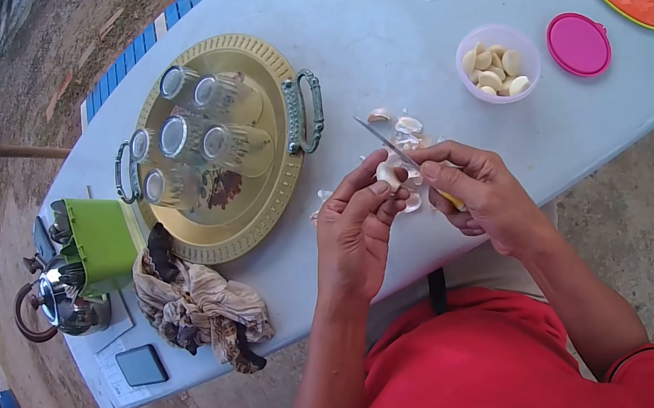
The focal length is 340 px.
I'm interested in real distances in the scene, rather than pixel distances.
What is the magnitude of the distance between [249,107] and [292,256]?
0.215m

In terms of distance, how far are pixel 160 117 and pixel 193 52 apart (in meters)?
0.118

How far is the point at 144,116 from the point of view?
50.5cm

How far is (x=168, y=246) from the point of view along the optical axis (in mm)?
479

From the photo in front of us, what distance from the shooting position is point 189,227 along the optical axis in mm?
501

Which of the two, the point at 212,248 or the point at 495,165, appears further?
the point at 212,248

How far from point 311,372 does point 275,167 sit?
262 millimetres

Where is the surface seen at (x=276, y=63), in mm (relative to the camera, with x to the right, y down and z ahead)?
(-76, -185, 425)

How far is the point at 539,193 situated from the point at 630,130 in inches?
6.54

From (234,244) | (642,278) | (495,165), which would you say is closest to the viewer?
(495,165)

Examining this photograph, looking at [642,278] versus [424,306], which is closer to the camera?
[424,306]

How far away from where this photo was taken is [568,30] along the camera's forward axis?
1.037 feet

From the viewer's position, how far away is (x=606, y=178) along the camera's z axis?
2.675ft

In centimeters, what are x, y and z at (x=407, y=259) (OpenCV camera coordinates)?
(9.7, 6.7, 39.8)

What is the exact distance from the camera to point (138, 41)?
102.6cm

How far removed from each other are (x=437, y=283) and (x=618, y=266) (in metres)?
0.863

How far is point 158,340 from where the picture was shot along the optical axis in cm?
56.0

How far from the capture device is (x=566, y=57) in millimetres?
321

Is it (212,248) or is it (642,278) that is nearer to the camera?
(212,248)

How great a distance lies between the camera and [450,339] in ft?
1.119

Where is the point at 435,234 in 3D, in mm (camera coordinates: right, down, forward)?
(129, 37, 387)

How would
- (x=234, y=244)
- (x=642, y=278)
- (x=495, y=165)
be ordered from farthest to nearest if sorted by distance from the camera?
(x=642, y=278)
(x=234, y=244)
(x=495, y=165)

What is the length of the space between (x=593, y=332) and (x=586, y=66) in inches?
13.21
